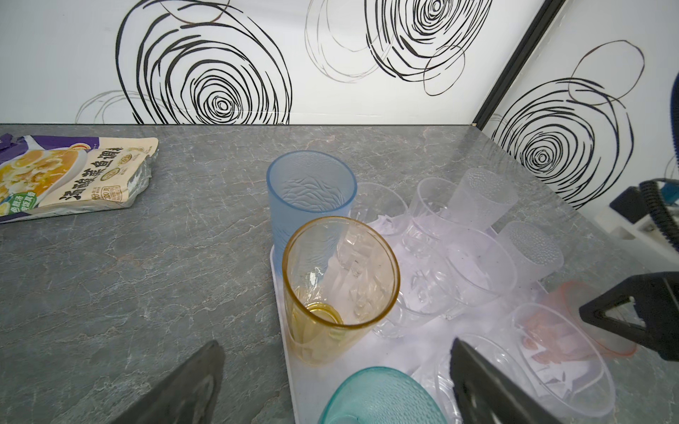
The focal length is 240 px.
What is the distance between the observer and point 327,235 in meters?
0.194

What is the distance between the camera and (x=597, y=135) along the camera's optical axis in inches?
21.28

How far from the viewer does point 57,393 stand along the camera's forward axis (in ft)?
0.659

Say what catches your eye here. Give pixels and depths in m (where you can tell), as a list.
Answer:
- blue glass (309,198)
- table (147,275): 0.276 m
- teal glass (382,396)

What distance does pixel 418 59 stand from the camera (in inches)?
23.14

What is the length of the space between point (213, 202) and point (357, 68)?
433mm

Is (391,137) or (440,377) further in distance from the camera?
(391,137)

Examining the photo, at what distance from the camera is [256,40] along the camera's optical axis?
0.463 m

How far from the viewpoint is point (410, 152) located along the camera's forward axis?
1.859ft

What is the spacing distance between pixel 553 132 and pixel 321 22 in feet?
2.069

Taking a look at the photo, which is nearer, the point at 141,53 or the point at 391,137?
the point at 141,53

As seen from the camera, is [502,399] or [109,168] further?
[109,168]

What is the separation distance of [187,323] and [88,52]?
0.471 meters

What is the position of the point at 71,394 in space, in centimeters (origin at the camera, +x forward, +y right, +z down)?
(20.2, -22.7, 14.4)

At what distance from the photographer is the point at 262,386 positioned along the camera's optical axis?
0.229 meters

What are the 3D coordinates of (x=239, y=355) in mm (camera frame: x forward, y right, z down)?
(242, -100, 135)

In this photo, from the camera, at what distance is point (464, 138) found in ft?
2.206

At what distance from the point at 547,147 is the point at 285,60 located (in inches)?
27.29
